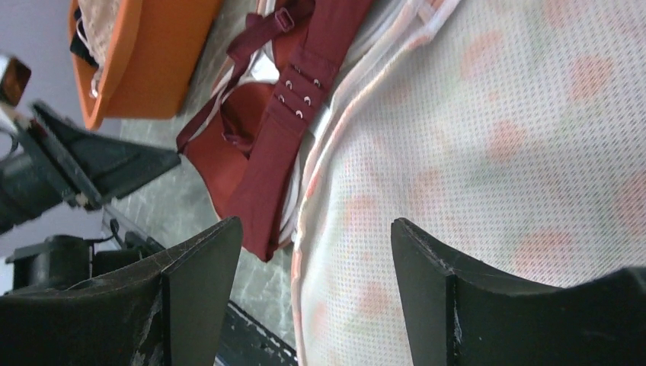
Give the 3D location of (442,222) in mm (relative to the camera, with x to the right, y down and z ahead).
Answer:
(68, 24, 198)

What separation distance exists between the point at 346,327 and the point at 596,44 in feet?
0.706

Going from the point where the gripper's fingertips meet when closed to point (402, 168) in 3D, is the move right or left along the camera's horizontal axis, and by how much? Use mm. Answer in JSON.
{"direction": "right", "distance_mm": 53}

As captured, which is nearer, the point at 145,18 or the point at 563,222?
the point at 563,222

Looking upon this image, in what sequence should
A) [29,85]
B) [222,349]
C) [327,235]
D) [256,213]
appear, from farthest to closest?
1. [29,85]
2. [222,349]
3. [256,213]
4. [327,235]

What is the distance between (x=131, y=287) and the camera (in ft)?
0.227

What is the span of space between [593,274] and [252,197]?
22.3 cm

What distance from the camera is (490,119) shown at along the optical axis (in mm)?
183

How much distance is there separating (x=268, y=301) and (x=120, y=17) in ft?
1.048

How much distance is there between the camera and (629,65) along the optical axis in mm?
144

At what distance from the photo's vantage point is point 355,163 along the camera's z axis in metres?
0.226

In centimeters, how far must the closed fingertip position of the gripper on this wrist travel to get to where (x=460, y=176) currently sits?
9.6

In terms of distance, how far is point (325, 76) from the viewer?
220mm

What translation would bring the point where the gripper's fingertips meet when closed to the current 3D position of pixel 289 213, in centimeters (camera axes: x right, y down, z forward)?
(-2.6, 0.7, 11.6)

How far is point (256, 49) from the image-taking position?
0.922ft

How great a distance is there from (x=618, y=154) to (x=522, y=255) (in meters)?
0.062

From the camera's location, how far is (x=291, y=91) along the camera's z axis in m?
0.232

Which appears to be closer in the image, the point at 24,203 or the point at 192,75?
the point at 24,203

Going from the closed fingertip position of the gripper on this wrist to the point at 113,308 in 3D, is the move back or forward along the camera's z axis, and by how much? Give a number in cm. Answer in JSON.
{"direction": "back", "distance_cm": 8.9}

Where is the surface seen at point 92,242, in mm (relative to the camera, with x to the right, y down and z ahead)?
(-342, 88, 473)

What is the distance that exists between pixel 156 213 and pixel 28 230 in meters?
0.339

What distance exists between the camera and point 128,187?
31.1 centimetres

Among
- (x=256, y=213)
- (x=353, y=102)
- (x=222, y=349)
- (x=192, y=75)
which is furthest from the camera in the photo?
(x=192, y=75)

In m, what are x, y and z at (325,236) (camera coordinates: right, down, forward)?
(-0.003, 0.041, 0.248)

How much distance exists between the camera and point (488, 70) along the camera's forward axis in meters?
0.185

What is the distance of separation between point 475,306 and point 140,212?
24.53 inches
